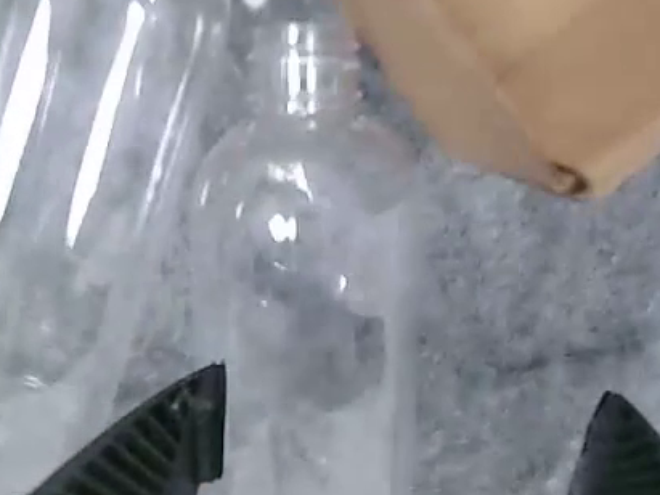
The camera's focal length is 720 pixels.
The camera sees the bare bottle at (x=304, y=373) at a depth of 15.9 cm.
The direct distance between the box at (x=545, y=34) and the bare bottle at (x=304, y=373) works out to 8.6 cm.
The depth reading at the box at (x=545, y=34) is 15.0 cm.
